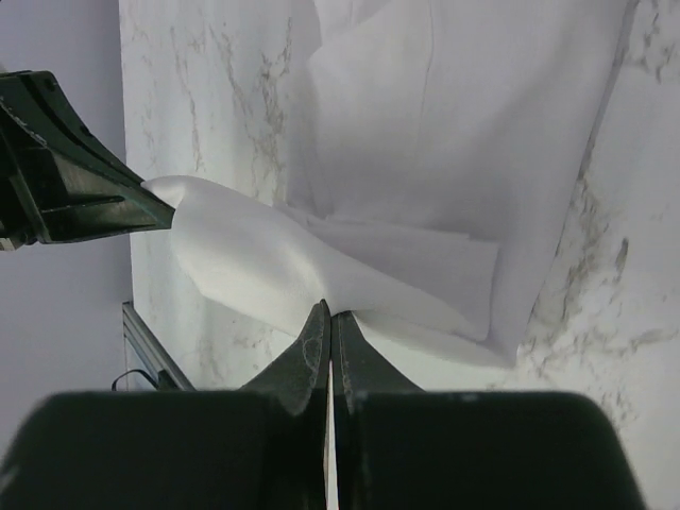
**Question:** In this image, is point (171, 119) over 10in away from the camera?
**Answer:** Yes

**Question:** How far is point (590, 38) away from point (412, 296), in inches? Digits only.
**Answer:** 5

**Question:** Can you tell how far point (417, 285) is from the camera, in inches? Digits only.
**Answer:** 10

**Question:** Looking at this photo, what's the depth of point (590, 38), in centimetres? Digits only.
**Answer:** 18

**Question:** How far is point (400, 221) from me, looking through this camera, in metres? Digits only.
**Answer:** 0.27

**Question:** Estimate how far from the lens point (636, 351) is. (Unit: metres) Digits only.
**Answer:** 0.19

